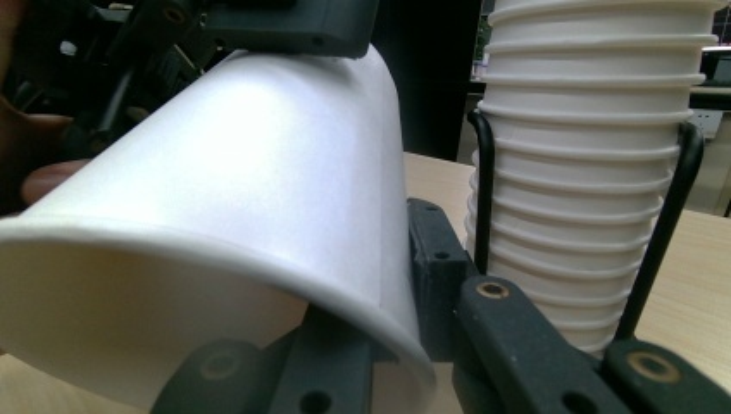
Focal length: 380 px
| the point at column 21, row 325 depth | 8.2 cm |
| the point at column 80, row 21 camera depth | 10.3 cm |
| farthest of the point at column 526, row 276 and the point at column 640, row 183 | The point at column 526, row 276 |
| the point at column 180, row 19 vs the point at column 599, row 200 farther | The point at column 599, row 200 |
| viewer distance to the point at column 35, row 373 | 19.6 cm |
